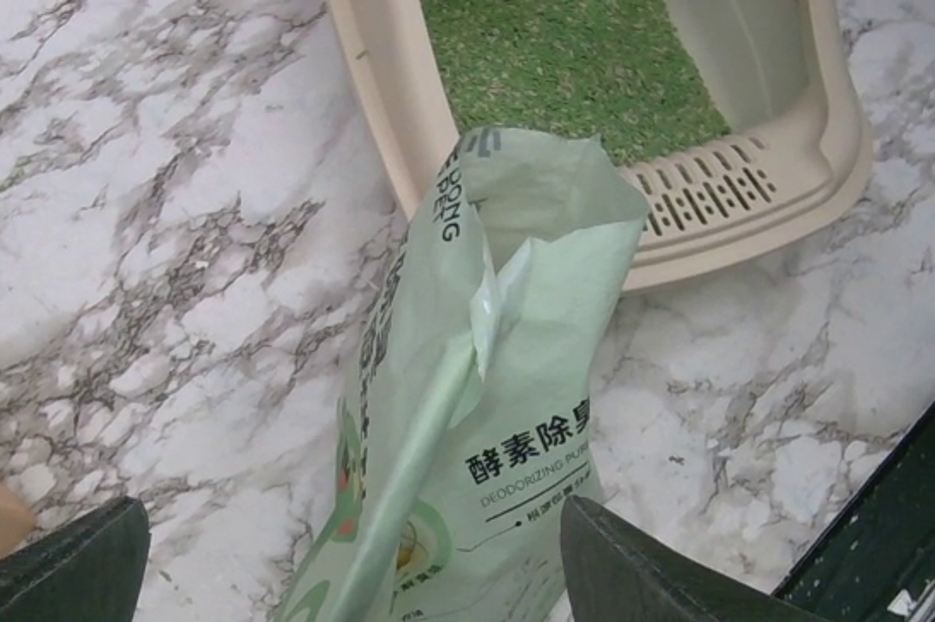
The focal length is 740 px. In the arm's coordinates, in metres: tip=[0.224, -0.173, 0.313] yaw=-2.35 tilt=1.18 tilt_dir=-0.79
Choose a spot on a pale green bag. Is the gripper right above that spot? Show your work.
Pale green bag: at (424, 590)
Spot straight below the gripper: (358, 559)
Offset right in the image ≈ 0.023 m
Offset up in the image ≈ -0.005 m
Image right, in the arm's axes = (cos(yaw), sin(yaw)) = (cos(-2.35), sin(-2.35)) = (-0.703, -0.711)
Image up, in the arm's axes = (-sin(yaw), cos(yaw)) = (0.711, -0.703)
Move = offset right × image right + offset up × image up = 0.023 × (-0.703, -0.711) + (-0.005) × (0.711, -0.703) = (-0.020, -0.013) m
New position = tip + move = (0.224, -0.173) + (-0.020, -0.013) = (0.204, -0.186) m
Distance to move = √((-0.020)² + (-0.013)²) = 0.024 m
Lined up (within 0.02 m)? 0.024 ≥ 0.02, so no
